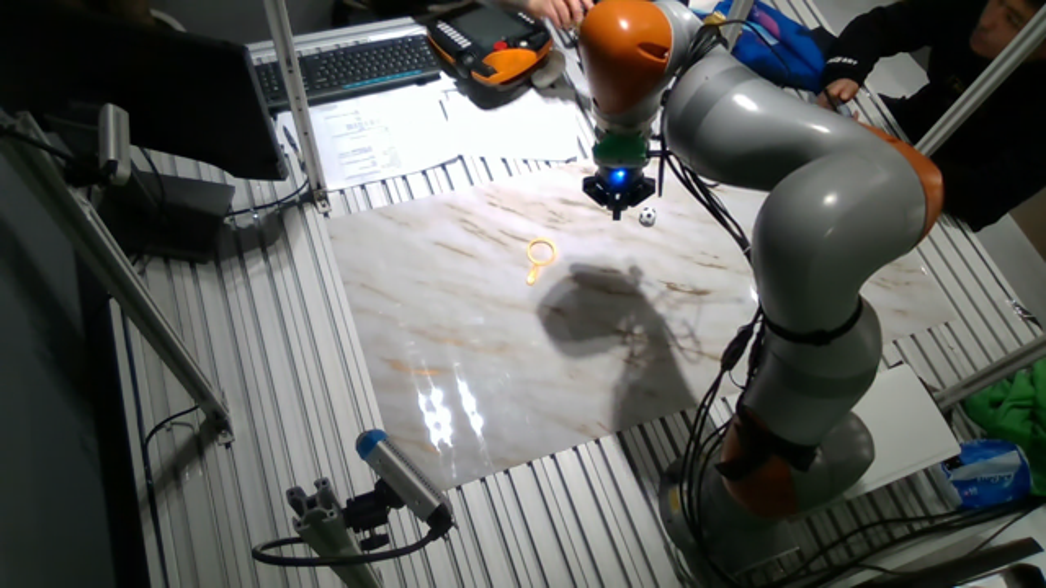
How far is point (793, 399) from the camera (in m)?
0.899
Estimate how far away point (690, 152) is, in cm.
90.1
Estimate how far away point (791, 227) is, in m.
0.748
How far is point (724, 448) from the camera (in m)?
0.987
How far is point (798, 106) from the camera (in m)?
0.849
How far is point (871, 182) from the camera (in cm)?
75.1
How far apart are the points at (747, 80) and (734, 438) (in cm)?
45.1
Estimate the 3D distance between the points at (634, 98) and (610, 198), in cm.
26.9
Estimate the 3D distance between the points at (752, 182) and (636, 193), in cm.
42.5
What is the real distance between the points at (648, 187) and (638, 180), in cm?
2.7
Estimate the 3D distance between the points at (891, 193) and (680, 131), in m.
0.254
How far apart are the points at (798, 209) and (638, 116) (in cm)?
39.0
